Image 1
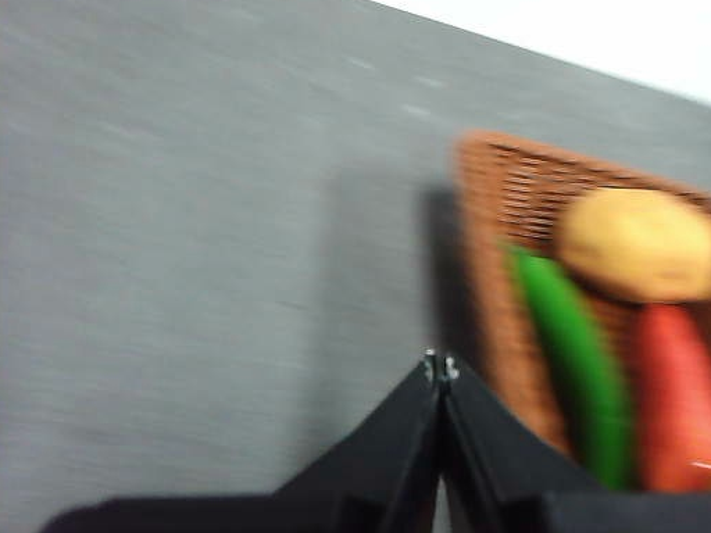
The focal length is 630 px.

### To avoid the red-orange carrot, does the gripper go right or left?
Left.

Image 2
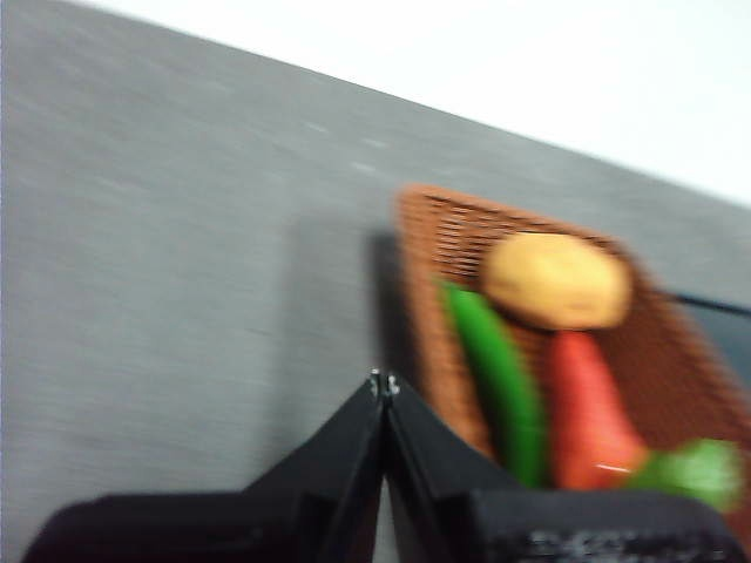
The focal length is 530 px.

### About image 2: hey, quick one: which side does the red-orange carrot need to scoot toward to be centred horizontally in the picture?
Left.

